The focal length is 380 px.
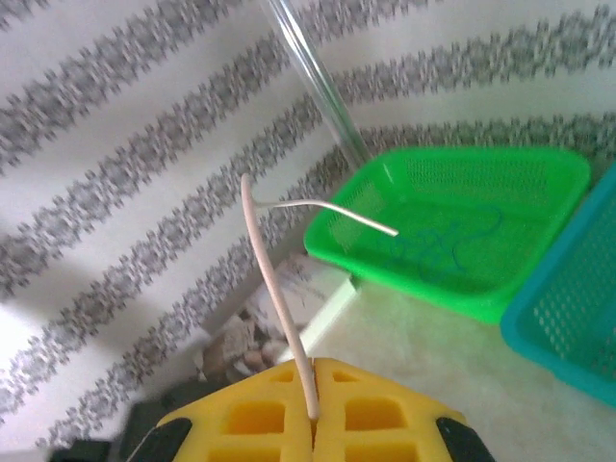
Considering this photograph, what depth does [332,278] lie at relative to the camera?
62.6 centimetres

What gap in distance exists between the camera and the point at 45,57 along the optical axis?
20.87 inches

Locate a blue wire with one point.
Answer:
[453,252]

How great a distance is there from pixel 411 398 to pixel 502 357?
0.432 m

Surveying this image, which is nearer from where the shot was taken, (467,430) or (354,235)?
(467,430)

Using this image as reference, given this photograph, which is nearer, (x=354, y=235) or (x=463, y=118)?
(x=463, y=118)

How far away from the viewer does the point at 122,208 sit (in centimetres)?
62.6

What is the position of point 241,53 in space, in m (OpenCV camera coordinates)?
(-0.124, -0.334, 0.693)

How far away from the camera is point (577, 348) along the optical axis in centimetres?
38.8

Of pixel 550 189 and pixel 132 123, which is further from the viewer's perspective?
pixel 132 123

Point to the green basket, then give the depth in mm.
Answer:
(520, 192), 552 mm

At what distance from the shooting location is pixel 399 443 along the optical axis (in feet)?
0.190

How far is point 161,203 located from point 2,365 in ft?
1.110

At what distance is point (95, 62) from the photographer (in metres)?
0.565

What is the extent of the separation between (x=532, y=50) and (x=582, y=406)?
42.4cm

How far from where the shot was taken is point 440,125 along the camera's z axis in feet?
2.222

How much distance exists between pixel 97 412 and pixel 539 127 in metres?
0.860

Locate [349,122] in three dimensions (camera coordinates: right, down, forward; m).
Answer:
(0.091, -0.247, 0.832)

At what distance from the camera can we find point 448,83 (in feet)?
1.981
